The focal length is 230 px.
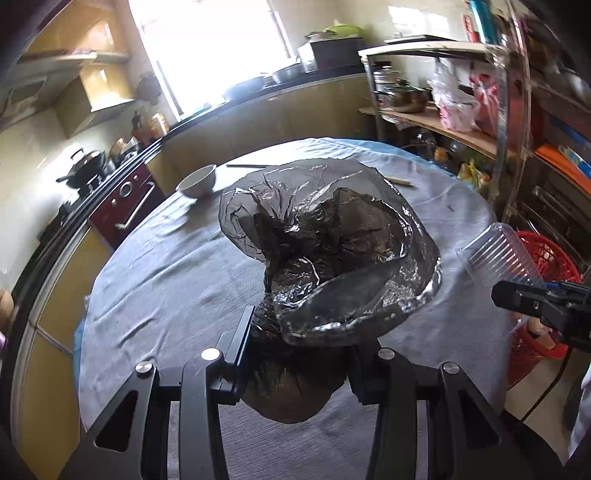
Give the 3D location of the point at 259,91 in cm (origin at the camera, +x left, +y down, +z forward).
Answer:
(23.1, -105.8, 118.8)

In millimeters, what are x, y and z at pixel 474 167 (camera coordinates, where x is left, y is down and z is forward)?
(-603, -292, 544)

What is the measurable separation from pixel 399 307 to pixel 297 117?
5.126ft

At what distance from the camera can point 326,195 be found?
9.2 cm

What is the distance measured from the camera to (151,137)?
1507 millimetres

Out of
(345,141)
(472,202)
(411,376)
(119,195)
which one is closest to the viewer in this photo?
(411,376)

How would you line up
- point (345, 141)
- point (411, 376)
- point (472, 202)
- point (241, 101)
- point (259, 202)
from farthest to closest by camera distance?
point (241, 101), point (345, 141), point (472, 202), point (259, 202), point (411, 376)

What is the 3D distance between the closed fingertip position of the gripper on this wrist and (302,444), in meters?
0.129

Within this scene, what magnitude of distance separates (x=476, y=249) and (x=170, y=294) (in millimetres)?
441

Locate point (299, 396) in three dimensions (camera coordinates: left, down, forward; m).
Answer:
(-0.002, 0.061, 0.083)

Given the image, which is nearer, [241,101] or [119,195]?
[119,195]

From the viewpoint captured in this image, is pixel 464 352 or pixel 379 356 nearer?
pixel 379 356

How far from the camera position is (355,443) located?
133mm

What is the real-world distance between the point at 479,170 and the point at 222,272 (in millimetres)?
815

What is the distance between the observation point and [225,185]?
1.813 ft

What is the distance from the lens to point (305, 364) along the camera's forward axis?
83mm

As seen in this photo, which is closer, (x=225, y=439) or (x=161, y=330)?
(x=225, y=439)

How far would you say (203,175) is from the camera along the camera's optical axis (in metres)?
0.551

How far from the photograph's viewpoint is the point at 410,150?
36.39 inches

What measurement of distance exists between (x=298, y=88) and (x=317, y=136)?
0.375 metres

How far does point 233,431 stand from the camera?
162mm

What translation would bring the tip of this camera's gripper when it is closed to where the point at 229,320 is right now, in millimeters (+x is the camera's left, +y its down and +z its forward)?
(79, 46, 128)

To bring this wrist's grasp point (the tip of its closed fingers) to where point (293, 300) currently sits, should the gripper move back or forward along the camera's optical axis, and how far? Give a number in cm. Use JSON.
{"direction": "back", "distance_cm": 5.5}

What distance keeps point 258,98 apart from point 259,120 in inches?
6.35

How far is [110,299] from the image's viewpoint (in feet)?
1.219

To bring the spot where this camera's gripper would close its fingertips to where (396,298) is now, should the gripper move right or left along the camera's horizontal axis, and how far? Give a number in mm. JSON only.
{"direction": "right", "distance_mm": 30}

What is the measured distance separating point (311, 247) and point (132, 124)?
2.205m
